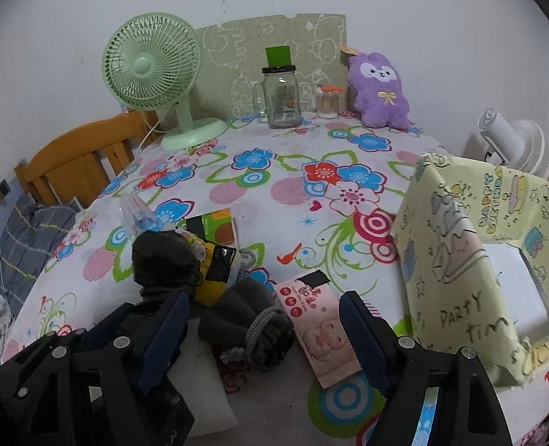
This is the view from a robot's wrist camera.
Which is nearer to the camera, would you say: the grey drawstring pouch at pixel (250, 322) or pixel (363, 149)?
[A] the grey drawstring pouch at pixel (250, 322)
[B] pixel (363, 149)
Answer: [A]
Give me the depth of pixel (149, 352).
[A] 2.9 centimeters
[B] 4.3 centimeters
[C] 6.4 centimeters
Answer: [C]
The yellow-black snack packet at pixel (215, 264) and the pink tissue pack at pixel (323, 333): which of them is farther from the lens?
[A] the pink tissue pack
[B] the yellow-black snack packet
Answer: [B]
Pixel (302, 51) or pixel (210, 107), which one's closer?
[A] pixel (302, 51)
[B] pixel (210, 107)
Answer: [A]
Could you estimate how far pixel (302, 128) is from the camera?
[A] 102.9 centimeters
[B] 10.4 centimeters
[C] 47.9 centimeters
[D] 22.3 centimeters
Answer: [C]
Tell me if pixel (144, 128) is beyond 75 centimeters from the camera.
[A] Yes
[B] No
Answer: [B]
